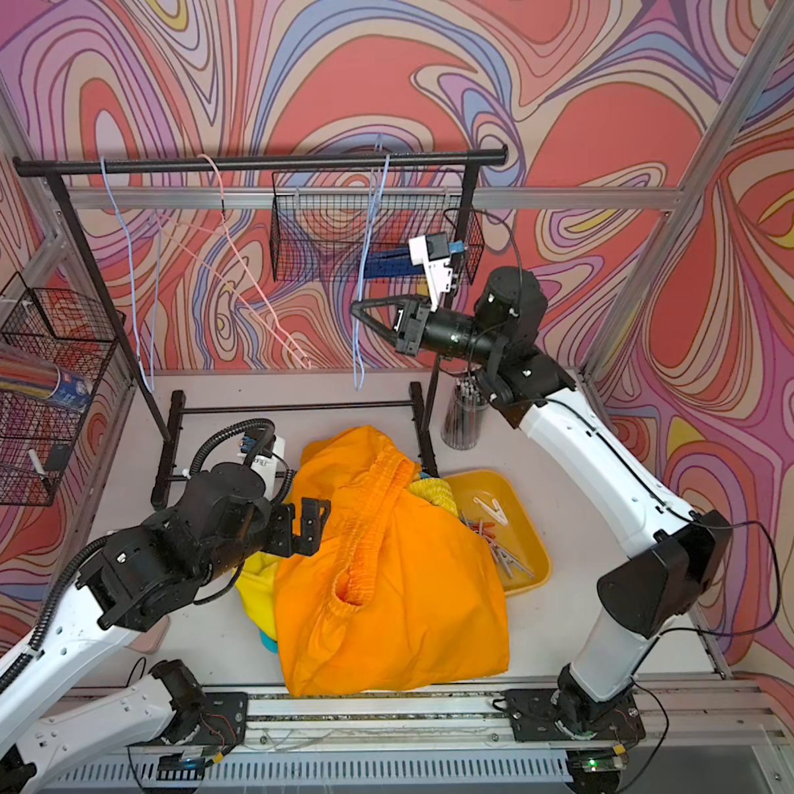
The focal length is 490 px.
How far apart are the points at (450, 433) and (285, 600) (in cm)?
51.8
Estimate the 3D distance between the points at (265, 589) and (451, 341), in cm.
46.9
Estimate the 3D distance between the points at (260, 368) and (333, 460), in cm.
49.1
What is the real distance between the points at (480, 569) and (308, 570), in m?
0.289
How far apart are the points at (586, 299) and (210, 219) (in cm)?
84.4
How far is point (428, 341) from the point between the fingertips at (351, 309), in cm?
11.2
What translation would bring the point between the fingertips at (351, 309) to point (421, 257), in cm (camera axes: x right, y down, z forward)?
8.4, -5.1, -5.5
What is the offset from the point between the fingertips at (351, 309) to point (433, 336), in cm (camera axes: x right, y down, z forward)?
10.1, 4.1, -3.8
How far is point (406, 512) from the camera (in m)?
0.803
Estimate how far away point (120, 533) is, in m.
0.462
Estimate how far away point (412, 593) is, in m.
0.763
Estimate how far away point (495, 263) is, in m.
1.034
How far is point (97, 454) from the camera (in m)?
1.126
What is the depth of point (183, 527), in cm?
46.5
